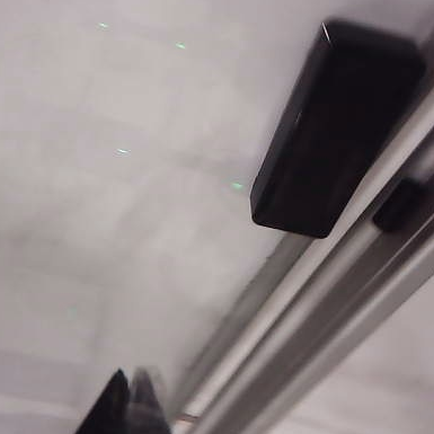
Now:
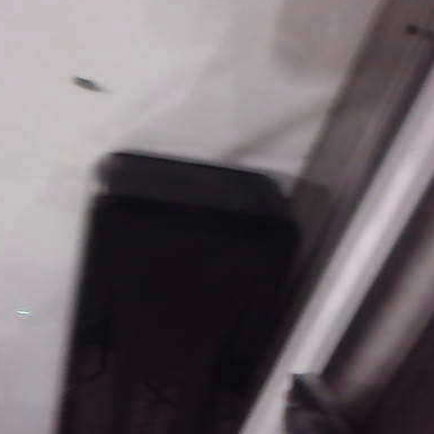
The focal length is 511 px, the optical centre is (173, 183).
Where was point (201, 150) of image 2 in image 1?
[366, 18]
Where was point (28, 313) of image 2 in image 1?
[243, 108]
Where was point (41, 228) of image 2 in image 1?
[263, 57]
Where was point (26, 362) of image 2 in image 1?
[234, 137]
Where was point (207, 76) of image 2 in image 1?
out of view
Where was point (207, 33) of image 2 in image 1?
out of view
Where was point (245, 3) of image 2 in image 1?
out of view
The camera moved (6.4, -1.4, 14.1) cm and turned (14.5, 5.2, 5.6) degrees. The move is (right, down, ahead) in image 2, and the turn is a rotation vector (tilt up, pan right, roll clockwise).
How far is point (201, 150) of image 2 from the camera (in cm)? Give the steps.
In image 1: (366, 18)
Lens distortion: small
Without the rotation = (366, 18) rotated by (-14.5, -5.2, -5.6) degrees = (297, 141)
Disparity in x = 297 - 201 = 96 px
Pixels from centre = 297 - 173 = 124 px
Depth = (focal length * move right - pixels from centre * move ahead) / disparity = (511 * 6.4 - 124 * 14.1) / 96 = (3270.4 - 1748.4) / 96 = 1522 / 96 = 15.9 cm
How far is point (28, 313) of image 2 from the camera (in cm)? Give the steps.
In image 1: (243, 108)
Lens distortion: small
Without the rotation = (243, 108) rotated by (-14.5, -5.2, -5.6) degrees = (195, 234)
Disparity in x = 195 - 28 = 167 px
Pixels from centre = 195 - 173 = 22 px
Depth = (focal length * move right - pixels from centre * move ahead) / disparity = (511 * 6.4 - 22 * 14.1) / 167 = (3270.4 - 310.2) / 167 = 2960.2 / 167 = 17.7 cm
